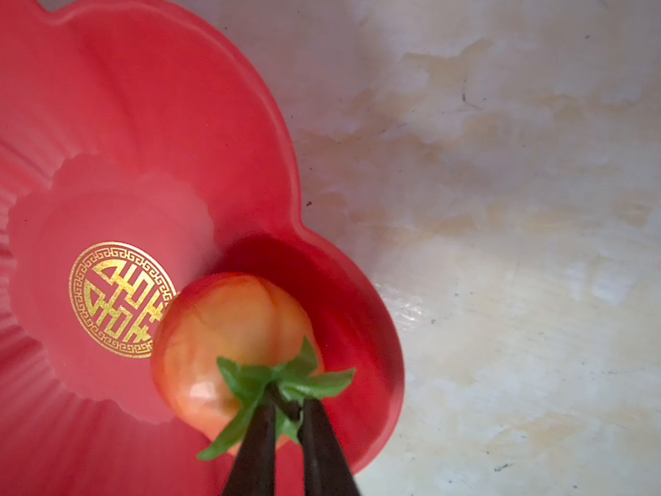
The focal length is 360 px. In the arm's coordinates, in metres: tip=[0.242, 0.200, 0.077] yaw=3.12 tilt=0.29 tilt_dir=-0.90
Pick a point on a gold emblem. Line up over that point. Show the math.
Gold emblem: pixel (121, 286)
Going straight down, the gripper lands at: (310, 343)
Offset right in the image ~ -0.098 m
Offset up in the image ~ -0.001 m
Image right, in the arm's axes = (cos(yaw), sin(yaw)) = (cos(3.12), sin(3.12)) = (-1.000, 0.022)
Image up, in the arm's axes = (-sin(yaw), cos(yaw)) = (-0.022, -1.000)
Move = offset right * image right + offset up * image up = -0.098 * (-1.000, 0.022) + (-0.001) * (-0.022, -1.000) = (0.098, -0.001) m
Goal = tip + move = (0.242, 0.200) + (0.098, -0.001) = (0.340, 0.199) m
Length of the move = sqrt(0.098**2 + (-0.001)**2) = 0.098 m
Already lined up (within 0.02 m)? 0.098 >= 0.02, so no
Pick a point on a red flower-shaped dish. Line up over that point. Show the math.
Red flower-shaped dish: pixel (36, 163)
Going straight down, the gripper lands at: (310, 343)
Offset right in the image ~ -0.129 m
Offset up in the image ~ 0.055 m
Image right, in the arm's axes = (cos(yaw), sin(yaw)) = (cos(3.12), sin(3.12)) = (-1.000, 0.022)
Image up, in the arm's axes = (-sin(yaw), cos(yaw)) = (-0.022, -1.000)
Move = offset right * image right + offset up * image up = -0.129 * (-1.000, 0.022) + 0.055 * (-0.022, -1.000) = (0.128, -0.058) m
Goal = tip + move = (0.242, 0.200) + (0.128, -0.058) = (0.370, 0.142) m
Length of the move = sqrt(0.128**2 + (-0.058)**2) = 0.141 m
Already lined up (within 0.02 m)? 0.141 >= 0.02, so no
